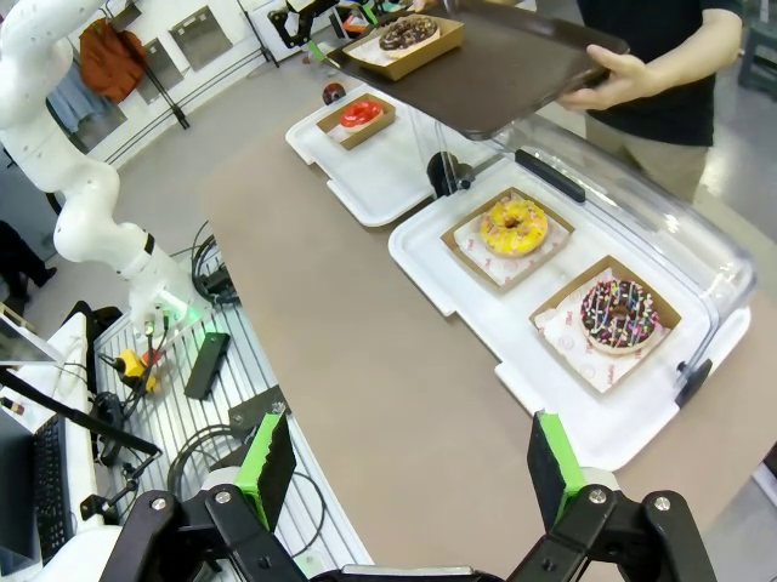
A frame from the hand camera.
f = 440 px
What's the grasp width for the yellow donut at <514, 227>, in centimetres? Probably around 9.6 centimetres.
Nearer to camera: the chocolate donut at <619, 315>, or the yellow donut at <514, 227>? The chocolate donut, I think.
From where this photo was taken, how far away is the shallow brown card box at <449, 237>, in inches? Around 24.4 inches.
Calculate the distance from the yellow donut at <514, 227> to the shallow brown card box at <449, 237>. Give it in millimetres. 93 millimetres or so.
